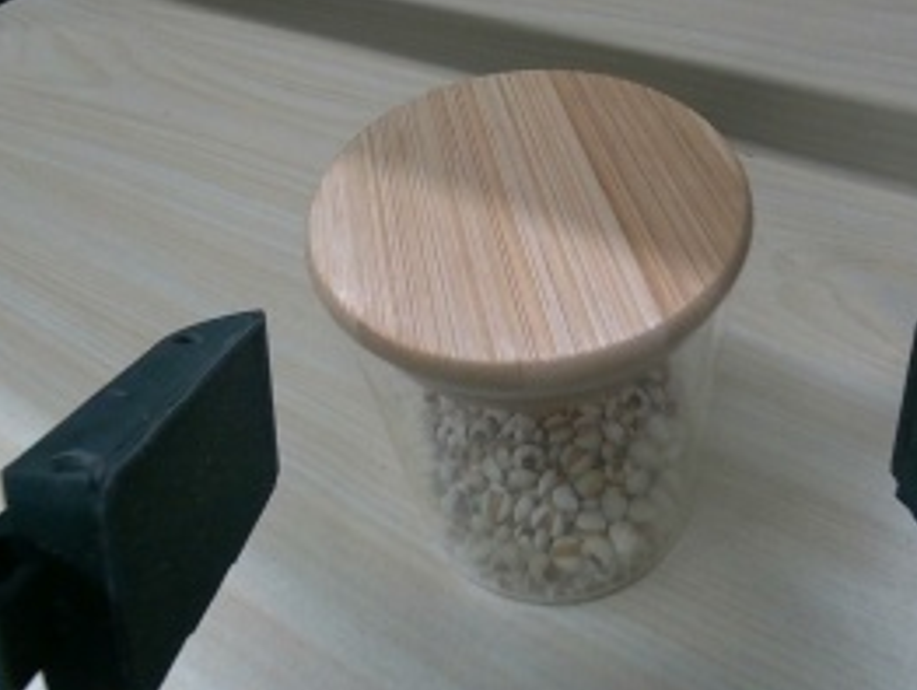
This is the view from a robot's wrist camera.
1. Before I pick it up, is the round wooden lid wider than 40 mm?
(a) Yes
(b) No
(a)
